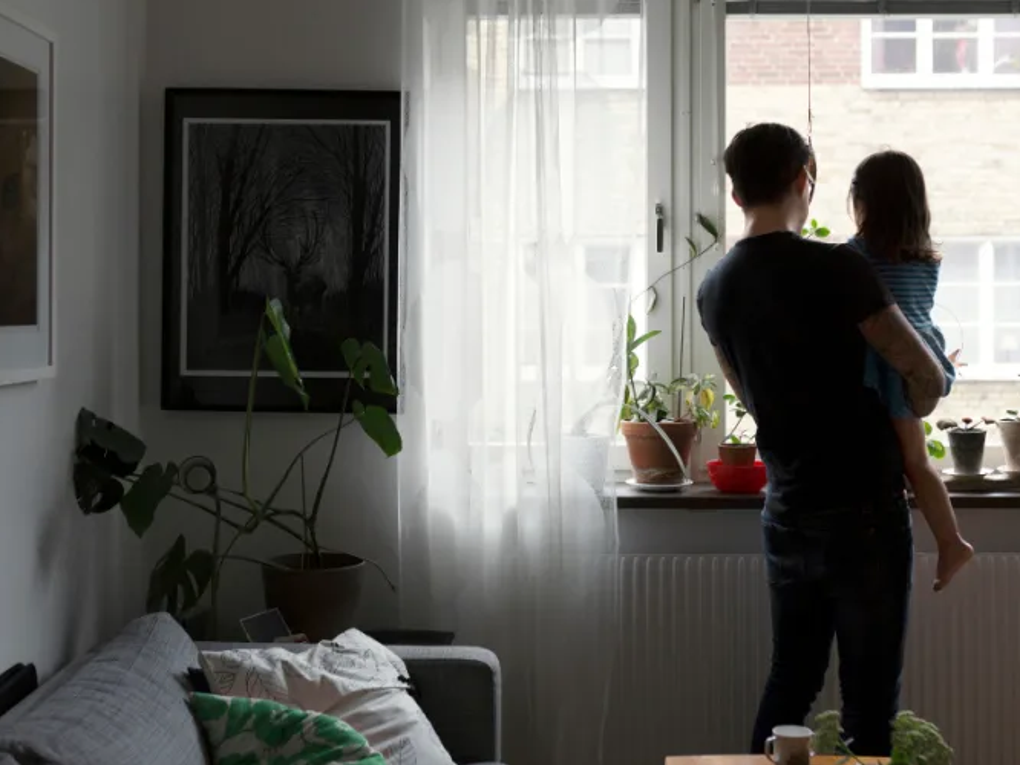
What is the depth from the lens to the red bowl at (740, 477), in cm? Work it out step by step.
Edge pixels: (708, 477), (766, 478)
Real span across the view ≈ 14.0 cm
Apparent span = √((766 - 708)² + (478 - 477)²) = 58 px
Focal length ≈ 1440 px
Depth = focal length × real span / apparent span = 1440 × 14.0 / 58 = 347.6 cm
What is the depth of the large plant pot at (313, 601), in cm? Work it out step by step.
Edge pixels: (262, 584), (363, 584)
Real span across the view ≈ 21.8 cm
Apparent span = 363 - 262 = 101 px
Depth = focal length × real span / apparent span = 1440 × 21.8 / 101 = 310.8 cm
